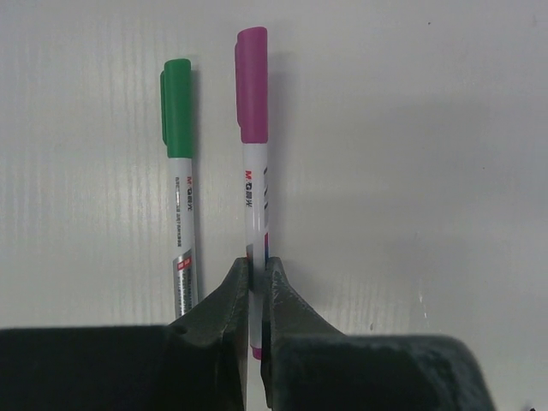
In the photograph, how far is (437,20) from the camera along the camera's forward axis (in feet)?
0.49

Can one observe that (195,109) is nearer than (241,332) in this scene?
No

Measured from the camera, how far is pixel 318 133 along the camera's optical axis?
0.501 ft

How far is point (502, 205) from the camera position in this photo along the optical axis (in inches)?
6.18

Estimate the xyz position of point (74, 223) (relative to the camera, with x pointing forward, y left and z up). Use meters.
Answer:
(0.154, 0.096, -0.007)

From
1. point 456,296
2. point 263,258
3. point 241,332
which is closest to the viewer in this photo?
point 241,332

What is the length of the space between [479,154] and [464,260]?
5.1 centimetres

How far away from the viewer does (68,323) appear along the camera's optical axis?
0.16 metres

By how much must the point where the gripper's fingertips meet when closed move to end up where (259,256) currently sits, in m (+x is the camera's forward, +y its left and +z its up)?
(-0.010, 0.000, 0.005)

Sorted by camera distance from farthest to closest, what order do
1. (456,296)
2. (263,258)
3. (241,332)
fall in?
(456,296)
(263,258)
(241,332)

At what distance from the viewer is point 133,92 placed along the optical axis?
150 millimetres

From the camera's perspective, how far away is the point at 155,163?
6.00 inches

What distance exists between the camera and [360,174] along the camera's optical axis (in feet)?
0.51

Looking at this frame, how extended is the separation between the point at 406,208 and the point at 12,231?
0.608 feet

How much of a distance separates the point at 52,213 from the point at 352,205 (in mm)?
140

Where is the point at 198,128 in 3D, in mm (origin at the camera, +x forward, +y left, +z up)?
(152, 37, 37)

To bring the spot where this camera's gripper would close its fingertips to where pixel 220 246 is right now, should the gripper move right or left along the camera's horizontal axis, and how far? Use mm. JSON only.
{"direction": "left", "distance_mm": 19}

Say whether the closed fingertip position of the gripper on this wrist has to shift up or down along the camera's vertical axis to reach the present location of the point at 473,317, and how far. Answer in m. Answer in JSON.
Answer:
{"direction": "down", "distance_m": 0.028}

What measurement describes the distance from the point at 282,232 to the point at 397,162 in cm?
6.3

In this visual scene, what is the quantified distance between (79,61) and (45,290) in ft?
0.35

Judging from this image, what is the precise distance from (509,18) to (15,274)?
10.16 inches

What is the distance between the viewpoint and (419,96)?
152mm

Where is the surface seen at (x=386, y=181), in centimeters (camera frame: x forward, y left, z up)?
(15.5, -5.0, 1.3)

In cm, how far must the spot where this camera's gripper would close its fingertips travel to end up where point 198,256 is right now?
3.1

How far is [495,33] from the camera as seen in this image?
0.492ft

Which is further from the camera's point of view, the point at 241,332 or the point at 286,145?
the point at 286,145

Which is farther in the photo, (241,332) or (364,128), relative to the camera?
(364,128)
